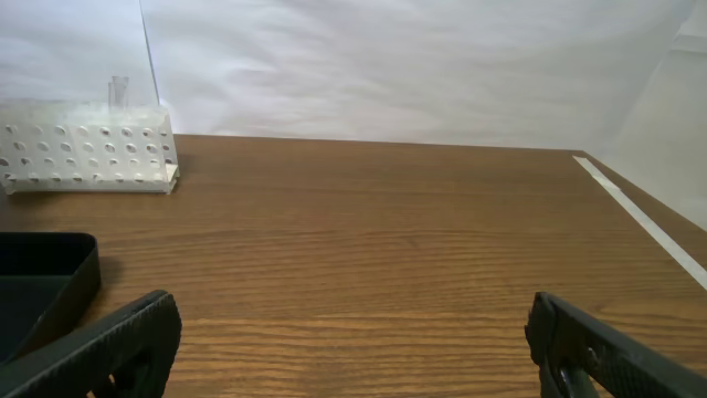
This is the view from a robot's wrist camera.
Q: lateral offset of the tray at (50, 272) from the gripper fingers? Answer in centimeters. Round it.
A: Left by 27 centimetres.
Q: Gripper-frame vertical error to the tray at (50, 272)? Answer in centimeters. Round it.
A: Down by 13 centimetres.
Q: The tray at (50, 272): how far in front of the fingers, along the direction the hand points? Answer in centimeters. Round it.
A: Roughly 17 centimetres.
